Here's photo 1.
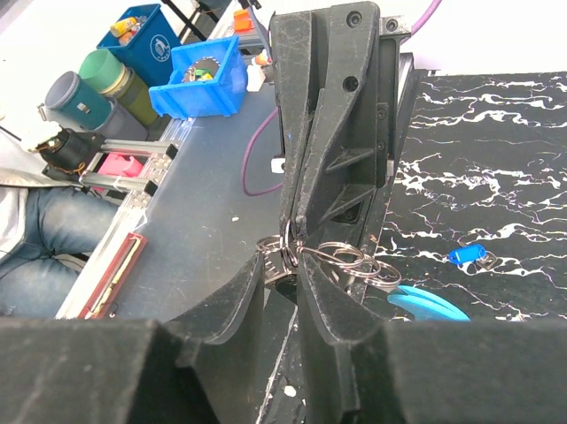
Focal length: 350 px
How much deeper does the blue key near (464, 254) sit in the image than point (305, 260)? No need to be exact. 37 cm
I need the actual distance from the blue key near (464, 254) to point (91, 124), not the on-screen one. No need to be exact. 209 cm
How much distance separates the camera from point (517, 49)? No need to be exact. 62 cm
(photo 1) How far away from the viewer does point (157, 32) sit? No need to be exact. 214 cm
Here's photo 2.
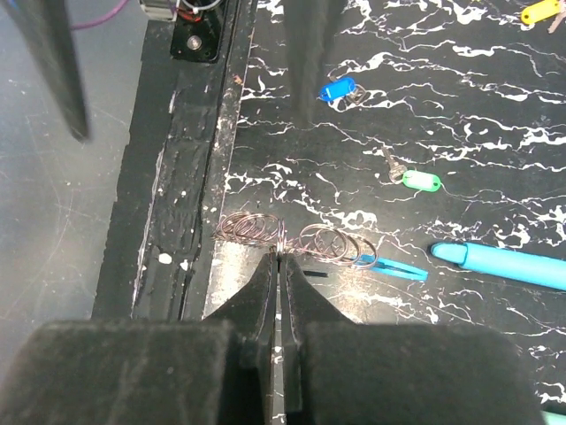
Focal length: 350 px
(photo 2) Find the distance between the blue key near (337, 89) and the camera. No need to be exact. 46 cm
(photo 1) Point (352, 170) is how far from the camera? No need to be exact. 20 cm
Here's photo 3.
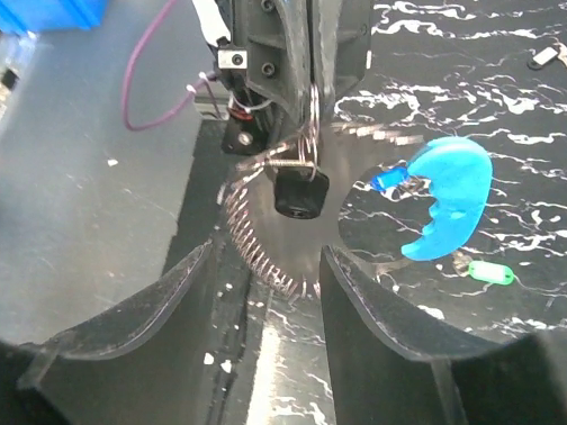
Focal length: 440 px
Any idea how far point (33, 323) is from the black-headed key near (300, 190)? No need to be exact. 56 cm
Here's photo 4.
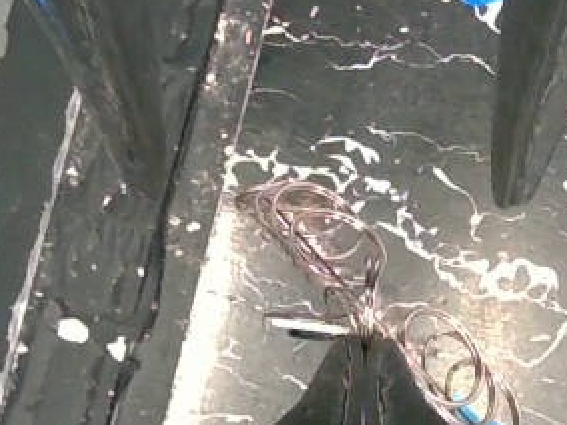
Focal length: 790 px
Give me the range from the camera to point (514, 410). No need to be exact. 43 cm
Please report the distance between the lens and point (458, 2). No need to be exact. 46 cm
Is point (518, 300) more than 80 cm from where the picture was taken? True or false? False
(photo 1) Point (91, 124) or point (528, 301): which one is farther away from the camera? Point (91, 124)
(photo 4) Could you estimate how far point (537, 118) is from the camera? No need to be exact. 13 cm
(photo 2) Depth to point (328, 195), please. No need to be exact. 45 cm
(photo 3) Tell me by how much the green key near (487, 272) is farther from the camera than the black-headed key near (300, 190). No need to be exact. 34 cm
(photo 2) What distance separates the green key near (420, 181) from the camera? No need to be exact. 44 cm
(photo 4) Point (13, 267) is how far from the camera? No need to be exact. 48 cm
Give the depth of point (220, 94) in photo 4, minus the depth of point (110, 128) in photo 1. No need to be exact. -157 cm
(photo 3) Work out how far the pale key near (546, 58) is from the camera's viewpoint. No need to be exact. 61 cm
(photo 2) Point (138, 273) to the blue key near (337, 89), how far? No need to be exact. 36 cm
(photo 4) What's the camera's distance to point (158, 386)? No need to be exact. 46 cm
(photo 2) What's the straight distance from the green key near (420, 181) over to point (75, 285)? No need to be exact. 48 cm
